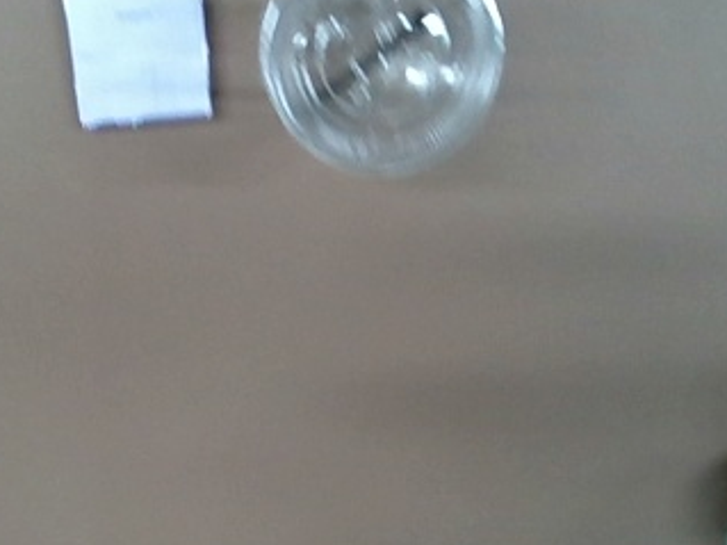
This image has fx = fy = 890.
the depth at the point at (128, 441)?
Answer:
approximately 539 mm
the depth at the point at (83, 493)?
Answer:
approximately 543 mm
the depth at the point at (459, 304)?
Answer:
approximately 549 mm
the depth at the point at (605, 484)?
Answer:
approximately 590 mm
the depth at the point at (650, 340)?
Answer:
approximately 571 mm
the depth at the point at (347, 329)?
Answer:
approximately 543 mm
